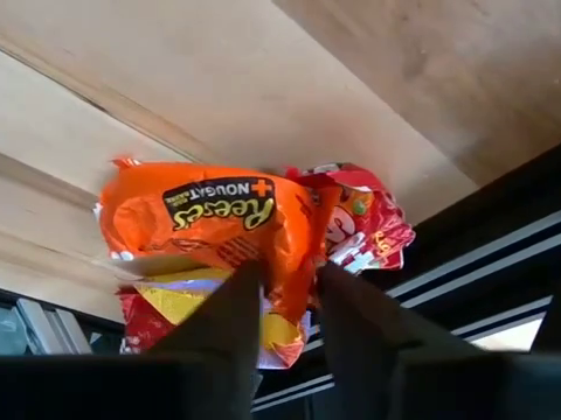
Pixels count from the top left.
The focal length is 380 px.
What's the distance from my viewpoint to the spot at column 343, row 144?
It's roughly 0.116m from the lens.

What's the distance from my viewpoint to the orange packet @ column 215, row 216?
It's roughly 0.102m from the lens.

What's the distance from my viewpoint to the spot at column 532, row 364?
It's roughly 0.037m from the lens.

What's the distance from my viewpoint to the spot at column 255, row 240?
It's roughly 0.105m from the lens.

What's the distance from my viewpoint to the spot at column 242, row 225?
It's roughly 0.103m from the lens.

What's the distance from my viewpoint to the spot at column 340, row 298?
It's roughly 0.082m from the lens.

